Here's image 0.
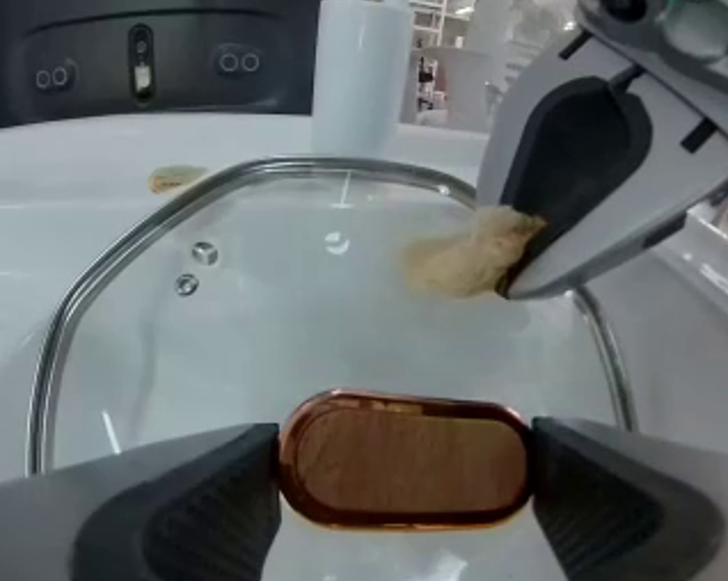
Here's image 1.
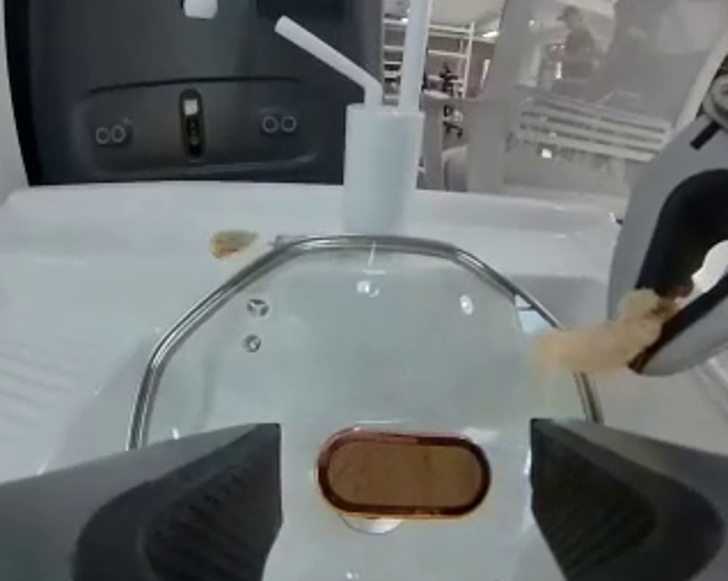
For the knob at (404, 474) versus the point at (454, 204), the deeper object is the point at (454, 204).
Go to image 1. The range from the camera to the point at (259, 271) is 24.3 centimetres.
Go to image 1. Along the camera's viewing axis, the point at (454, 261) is 26.1 centimetres out.
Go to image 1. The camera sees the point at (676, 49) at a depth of 35.7 centimetres.
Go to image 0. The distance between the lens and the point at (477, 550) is 19.5 centimetres.
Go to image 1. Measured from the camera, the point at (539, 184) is 56.3 centimetres away.
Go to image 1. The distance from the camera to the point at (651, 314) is 11.5 centimetres.
